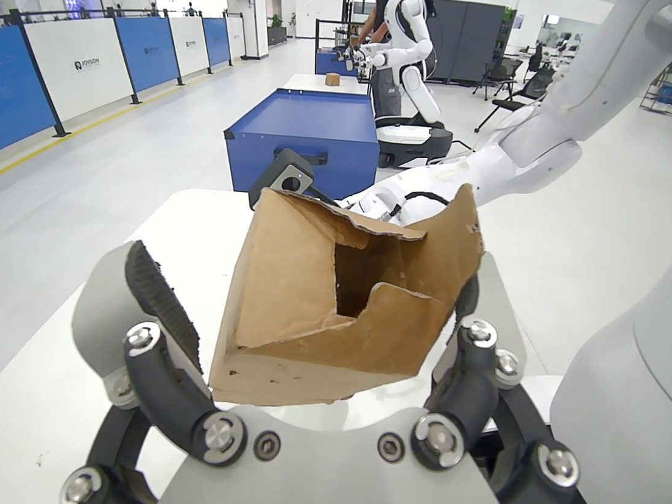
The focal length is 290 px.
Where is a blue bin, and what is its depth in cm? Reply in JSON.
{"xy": [331, 130], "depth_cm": 84.2}
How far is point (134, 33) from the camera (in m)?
3.59
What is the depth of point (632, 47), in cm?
27.6
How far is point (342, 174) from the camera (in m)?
0.78
